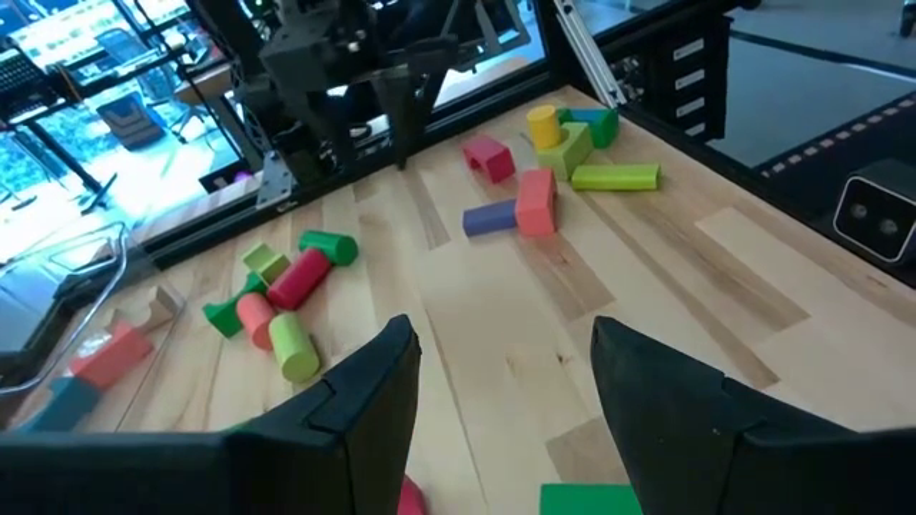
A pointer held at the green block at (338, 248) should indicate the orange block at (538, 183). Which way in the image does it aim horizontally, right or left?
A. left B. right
B. right
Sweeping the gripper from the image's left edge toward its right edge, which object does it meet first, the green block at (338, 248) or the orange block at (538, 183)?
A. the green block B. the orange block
A. the green block
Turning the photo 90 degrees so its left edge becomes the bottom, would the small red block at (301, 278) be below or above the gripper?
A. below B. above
A. below
